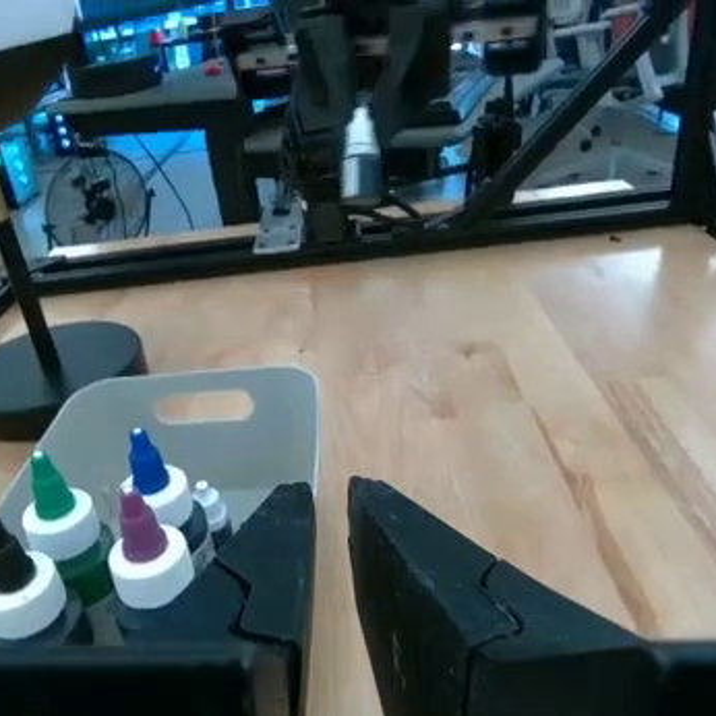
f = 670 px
To line up with the gripper, the bottle at pixel <34, 613> should be shifted sideways, as seen in the image, to the right.
In this shot, the vertical image direction of the grey tray at pixel <249, 454> with respect to the bottle at pixel <34, 613> is up.
Left/right direction to push the grey tray at pixel <249, 454> to the bottle at pixel <34, 613>: left.
the depth move for the grey tray at pixel <249, 454> to reach the bottle at pixel <34, 613>, relative to the camera, is closer
